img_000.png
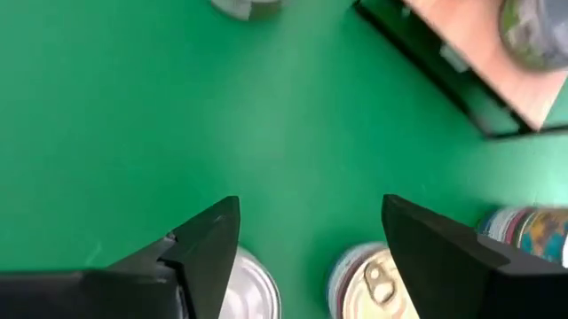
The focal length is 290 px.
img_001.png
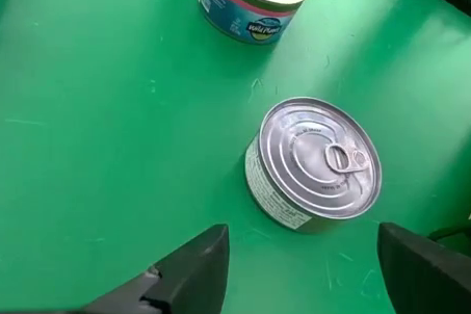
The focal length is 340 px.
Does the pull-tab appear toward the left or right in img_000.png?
right
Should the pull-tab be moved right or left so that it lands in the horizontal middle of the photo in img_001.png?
left
